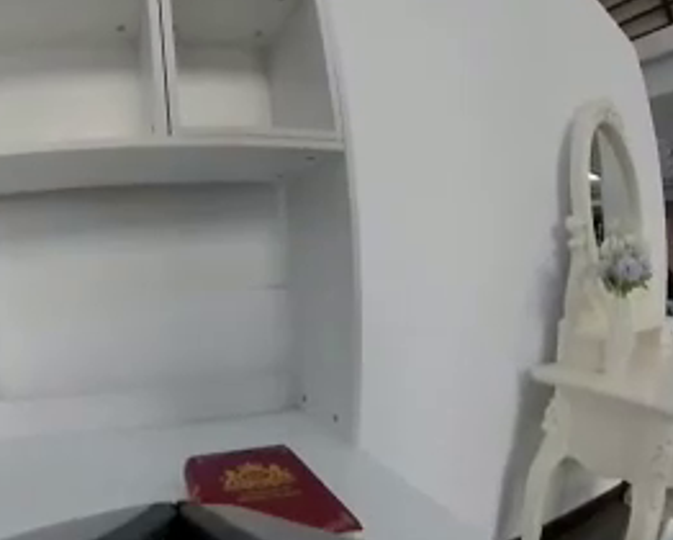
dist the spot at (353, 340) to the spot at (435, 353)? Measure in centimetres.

46.4 centimeters

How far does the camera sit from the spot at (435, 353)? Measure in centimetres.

107.8 centimeters

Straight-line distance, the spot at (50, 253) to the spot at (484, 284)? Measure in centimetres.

111.3 centimeters

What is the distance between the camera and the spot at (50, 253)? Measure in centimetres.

63.7 centimeters

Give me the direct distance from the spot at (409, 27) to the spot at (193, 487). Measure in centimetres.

120.6 centimeters

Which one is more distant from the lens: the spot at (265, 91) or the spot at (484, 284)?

the spot at (484, 284)

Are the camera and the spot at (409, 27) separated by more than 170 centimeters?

no

